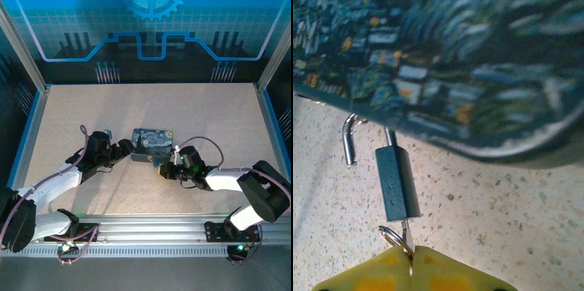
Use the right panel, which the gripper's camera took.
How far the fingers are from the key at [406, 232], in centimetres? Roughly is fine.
1
